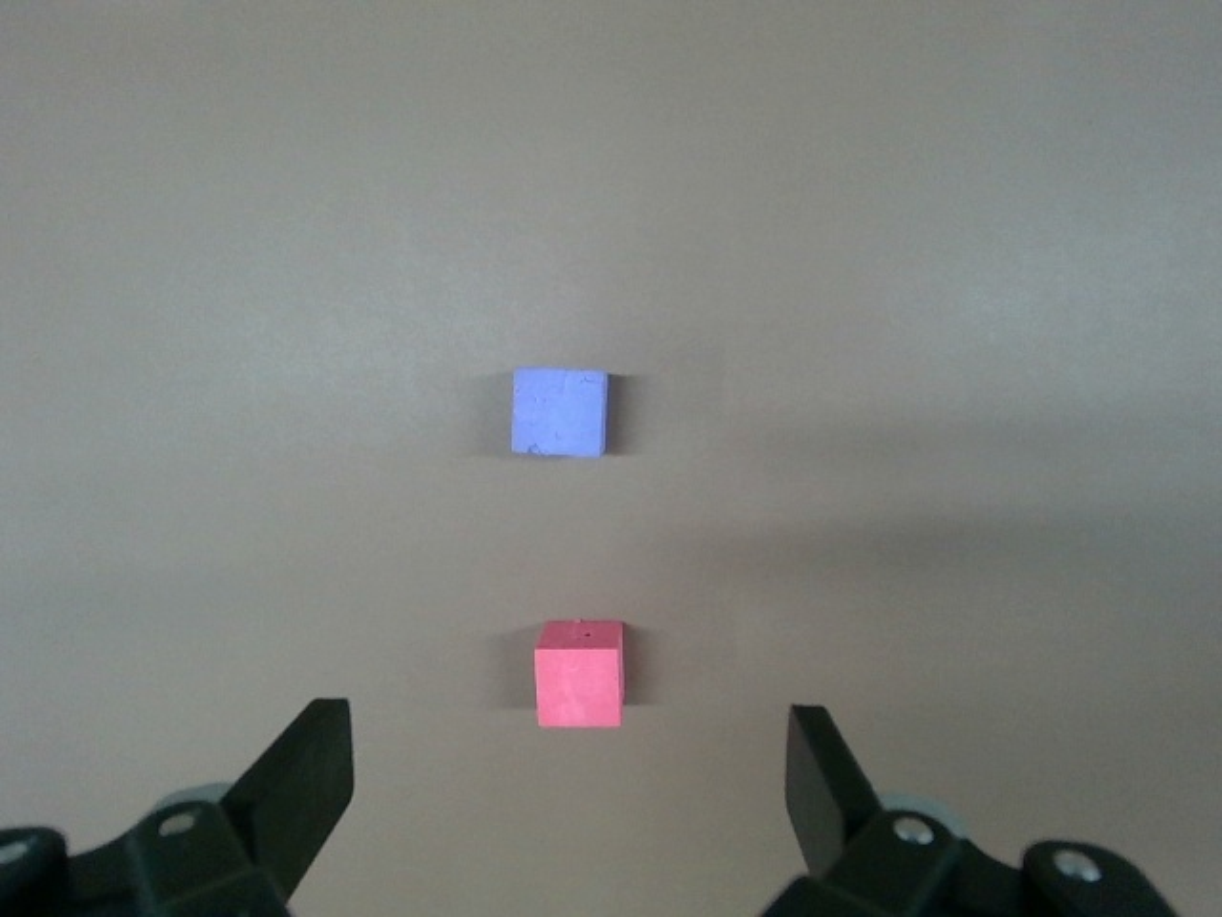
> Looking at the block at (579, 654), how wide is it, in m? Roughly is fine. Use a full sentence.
A gripper closing on the block at (579, 654) needs an opening of about 0.06 m.
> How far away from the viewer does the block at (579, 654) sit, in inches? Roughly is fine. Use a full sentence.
The camera is separated from the block at (579, 654) by 21 in.
